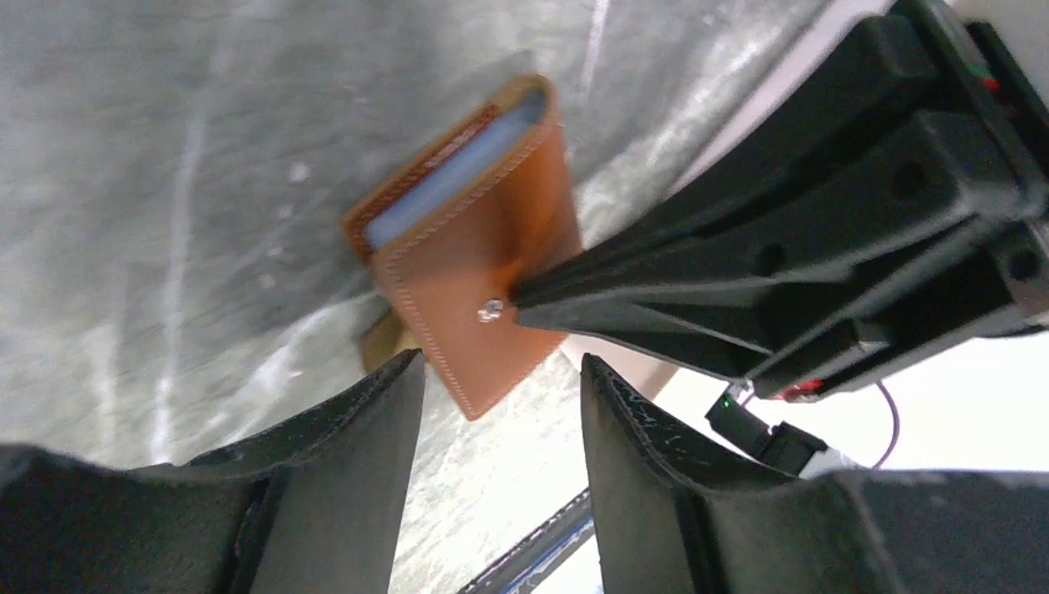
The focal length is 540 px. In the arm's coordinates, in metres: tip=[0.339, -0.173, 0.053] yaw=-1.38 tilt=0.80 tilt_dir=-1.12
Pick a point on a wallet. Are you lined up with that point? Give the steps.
Wallet: pixel (464, 225)
Spot straight below the gripper: (450, 322)
Error right in the image ≈ 0.007 m
Error up in the image ≈ 0.032 m
Image right, in the arm's axes = (cos(yaw), sin(yaw)) = (cos(-1.38), sin(-1.38)) = (0.190, -0.982)
Image up, in the arm's axes = (-sin(yaw), cos(yaw)) = (0.982, 0.190)
Move = error right × image right + error up × image up = 0.007 × (0.190, -0.982) + 0.032 × (0.982, 0.190) = (0.033, -0.001) m
New position = tip + move = (0.339, -0.173) + (0.033, -0.001) = (0.372, -0.174) m
Distance to move = √(0.033² + (-0.001)²) = 0.033 m
Lined up (within 0.02 m)? 0.033 ≥ 0.02, so no
